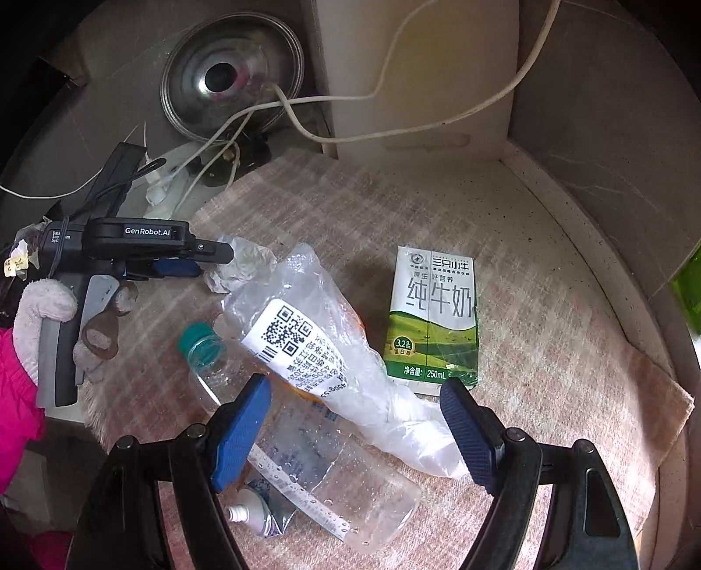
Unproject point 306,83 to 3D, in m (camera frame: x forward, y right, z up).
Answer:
(0.384, -0.090, 0.424)

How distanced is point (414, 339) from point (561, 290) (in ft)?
0.609

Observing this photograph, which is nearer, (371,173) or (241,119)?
(371,173)

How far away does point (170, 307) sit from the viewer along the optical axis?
0.823ft

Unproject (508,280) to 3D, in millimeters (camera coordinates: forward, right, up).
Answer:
(232, 151, 24)

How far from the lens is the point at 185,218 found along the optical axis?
0.349 meters

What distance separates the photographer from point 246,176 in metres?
0.341

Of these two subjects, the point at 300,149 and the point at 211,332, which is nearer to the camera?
the point at 211,332

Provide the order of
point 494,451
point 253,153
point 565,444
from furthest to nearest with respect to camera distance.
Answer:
point 253,153, point 565,444, point 494,451

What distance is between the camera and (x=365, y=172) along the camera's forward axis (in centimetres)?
32.1

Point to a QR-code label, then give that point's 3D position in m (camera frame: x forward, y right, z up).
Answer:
(307, 347), at (0.085, -0.015, -0.014)

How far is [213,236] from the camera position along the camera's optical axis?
300 mm

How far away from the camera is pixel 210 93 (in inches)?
13.08

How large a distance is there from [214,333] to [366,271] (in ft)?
0.477

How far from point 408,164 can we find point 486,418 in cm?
36.8

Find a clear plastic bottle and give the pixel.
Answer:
(307, 465)

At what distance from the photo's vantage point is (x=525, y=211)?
29.8 centimetres

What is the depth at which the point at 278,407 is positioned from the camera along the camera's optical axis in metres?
0.192

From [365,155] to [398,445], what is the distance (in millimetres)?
351

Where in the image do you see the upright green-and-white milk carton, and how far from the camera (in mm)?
[432,320], 178 mm

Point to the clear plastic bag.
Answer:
(333,351)
